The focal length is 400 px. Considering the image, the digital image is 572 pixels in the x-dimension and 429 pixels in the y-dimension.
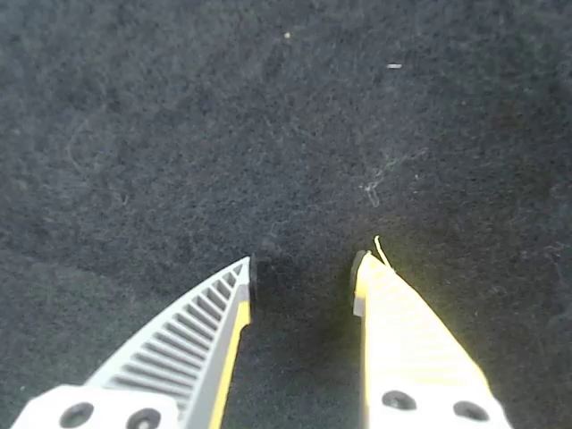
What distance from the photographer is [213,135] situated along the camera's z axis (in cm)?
12.3

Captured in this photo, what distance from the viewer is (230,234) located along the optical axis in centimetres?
13.4

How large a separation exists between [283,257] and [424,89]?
6.8cm

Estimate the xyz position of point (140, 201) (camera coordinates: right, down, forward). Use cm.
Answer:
(-4.7, -0.4, 13.1)

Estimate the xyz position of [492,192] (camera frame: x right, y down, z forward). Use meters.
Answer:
(0.065, -0.007, 0.127)

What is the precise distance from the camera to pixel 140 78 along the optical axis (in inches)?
4.67

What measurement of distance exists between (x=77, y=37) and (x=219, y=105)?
44mm

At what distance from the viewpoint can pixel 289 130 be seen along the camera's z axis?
12.2cm

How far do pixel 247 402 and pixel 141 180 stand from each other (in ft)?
0.306

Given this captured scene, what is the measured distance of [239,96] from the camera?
0.391 feet

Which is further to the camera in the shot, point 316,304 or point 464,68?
point 316,304

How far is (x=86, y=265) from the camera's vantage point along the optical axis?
13.9 centimetres

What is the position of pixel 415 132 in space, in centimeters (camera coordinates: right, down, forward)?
(3.9, -2.5, 12.1)

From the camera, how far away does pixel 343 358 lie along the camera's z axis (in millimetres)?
148

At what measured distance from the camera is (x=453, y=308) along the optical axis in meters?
0.140

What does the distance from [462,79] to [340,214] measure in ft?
0.173

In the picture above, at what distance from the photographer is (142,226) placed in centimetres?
13.4

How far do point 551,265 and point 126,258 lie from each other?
5.60 inches

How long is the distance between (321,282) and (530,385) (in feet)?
0.289
